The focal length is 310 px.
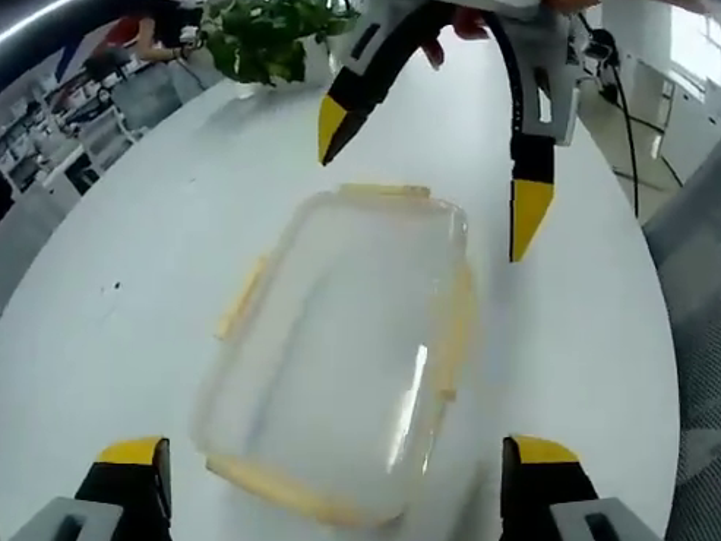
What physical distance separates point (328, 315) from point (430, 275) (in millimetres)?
83

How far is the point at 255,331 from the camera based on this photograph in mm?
228

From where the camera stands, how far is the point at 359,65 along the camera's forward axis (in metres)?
0.149

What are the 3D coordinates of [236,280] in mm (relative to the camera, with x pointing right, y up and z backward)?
(-113, -7, -267)

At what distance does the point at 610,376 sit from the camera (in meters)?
0.154

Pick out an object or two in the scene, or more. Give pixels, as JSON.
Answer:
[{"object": "potted plant", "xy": [272, 31]}]

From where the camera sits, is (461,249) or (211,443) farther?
(461,249)

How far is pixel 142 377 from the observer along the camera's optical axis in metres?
0.216

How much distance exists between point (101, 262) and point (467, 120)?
1.916 ft

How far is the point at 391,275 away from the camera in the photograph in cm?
24.0

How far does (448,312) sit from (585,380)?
0.371 feet

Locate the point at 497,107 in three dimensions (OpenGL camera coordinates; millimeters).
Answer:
(221, 267, -416)

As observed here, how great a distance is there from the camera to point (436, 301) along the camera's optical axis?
21.8cm

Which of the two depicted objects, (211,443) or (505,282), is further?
(505,282)

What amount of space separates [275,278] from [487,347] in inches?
6.97

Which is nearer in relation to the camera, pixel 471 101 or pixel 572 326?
pixel 572 326

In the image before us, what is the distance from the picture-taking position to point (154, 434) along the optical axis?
18.1cm

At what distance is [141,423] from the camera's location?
188 millimetres
